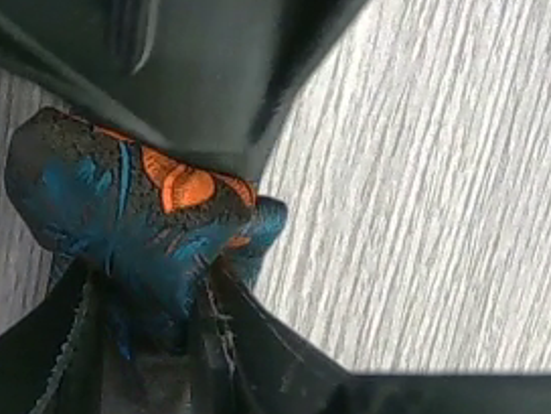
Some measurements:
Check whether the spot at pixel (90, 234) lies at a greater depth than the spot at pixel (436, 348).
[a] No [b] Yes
[a]
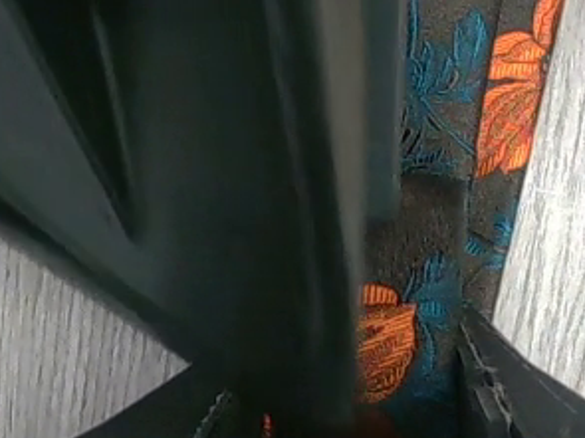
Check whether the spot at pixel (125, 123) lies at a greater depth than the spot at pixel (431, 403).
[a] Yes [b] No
[b]
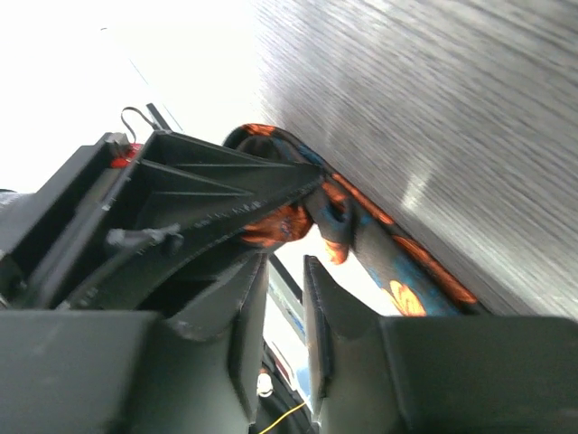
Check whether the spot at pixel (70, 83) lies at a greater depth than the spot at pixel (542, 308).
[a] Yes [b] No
[a]
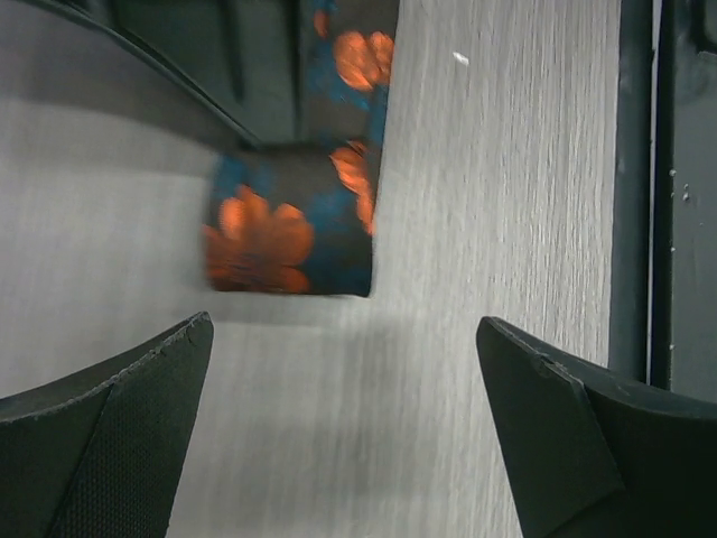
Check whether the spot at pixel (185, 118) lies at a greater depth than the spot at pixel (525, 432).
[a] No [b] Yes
[b]
